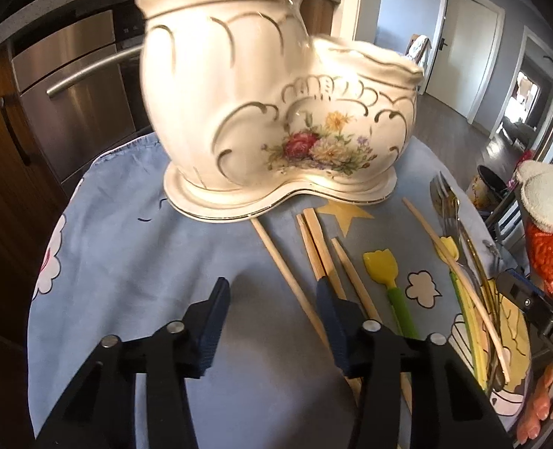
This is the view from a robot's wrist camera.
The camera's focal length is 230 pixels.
What depth does the camera see pixel (147, 258) at?
=> 131 millimetres
How far off is pixel (370, 142) from whoever took this picture?
=> 114 millimetres
I'd like the distance from the camera to pixel (235, 208).
=> 141 millimetres
what depth is pixel (341, 62) at
=> 89 millimetres
Guess how far pixel (392, 230) is from the lens.
=> 165 millimetres
ok so pixel (240, 390) and pixel (340, 186), which one is further away from the camera in this shot
=> pixel (340, 186)
Please determine how far apart pixel (340, 186) and pixel (235, 208) are.
=> 72 millimetres
